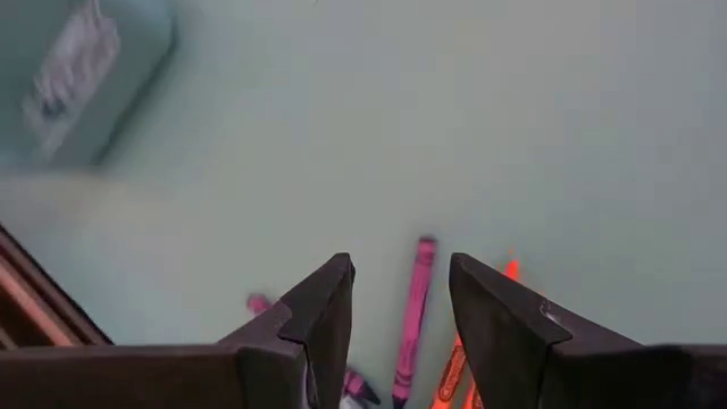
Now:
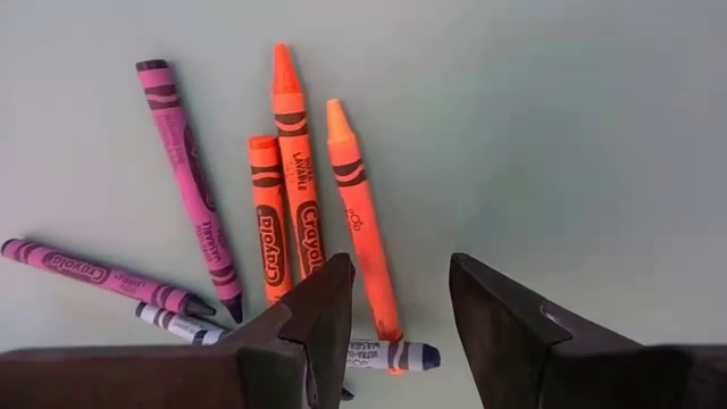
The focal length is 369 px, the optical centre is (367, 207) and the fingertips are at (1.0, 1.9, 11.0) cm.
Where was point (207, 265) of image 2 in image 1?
[397, 367]
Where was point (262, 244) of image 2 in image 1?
[449, 370]
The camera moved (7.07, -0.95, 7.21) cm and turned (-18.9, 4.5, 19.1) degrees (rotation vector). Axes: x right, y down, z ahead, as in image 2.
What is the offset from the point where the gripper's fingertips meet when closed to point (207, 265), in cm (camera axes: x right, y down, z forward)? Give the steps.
Match in image 1: (397, 367)
Lens distortion: small
Corrected for the turn = (397, 367) rotated by (18.9, -4.5, -19.1) degrees = (394, 226)
Disparity in x = 394 - 207 = 187 px
Pixels from centre = 394 - 367 = 27 px
Depth = (focal length · move right - pixels from centre · move ahead) / disparity = (369 · 7.07 - 27 · 7.21) / 187 = (2608.83 - 194.67) / 187 = 2414.16 / 187 = 12.9 cm
Right of the camera = (x - centre x) · depth / focal length = (207 - 367) · 12.9 / 369 = -5.6 cm
Down from the camera = (y - centre y) · depth / focal length = (265 - 207) · 12.9 / 369 = 2.0 cm
From the fingertips = (right, down, depth) - fingertips = (-5.6, 2.0, 12.9) - (1.0, 1.9, 11.0) = (-6.6, 0.1, 1.9) cm
Would closing now pinch that exact spot? no
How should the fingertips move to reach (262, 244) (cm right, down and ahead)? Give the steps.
Match in image 1: (449, 370)
Lens distortion: small
Corrected for the turn = (449, 370) rotated by (18.9, -4.5, -19.1) degrees = (440, 212)
Disparity in x = 440 - 262 = 178 px
Pixels from centre = 440 - 367 = 73 px
Depth = (focal length · move right - pixels from centre · move ahead) / disparity = (369 · 7.07 - 73 · 7.21) / 178 = (2608.83 - 526.33) / 178 = 2082.5 / 178 = 11.7 cm
Right of the camera = (x - centre x) · depth / focal length = (262 - 367) · 11.7 / 369 = -3.3 cm
Down from the camera = (y - centre y) · depth / focal length = (244 - 207) · 11.7 / 369 = 1.2 cm
From the fingertips = (right, down, depth) - fingertips = (-3.3, 1.2, 11.7) - (1.0, 1.9, 11.0) = (-4.3, -0.7, 0.7) cm
Would closing now pinch that exact spot? maybe
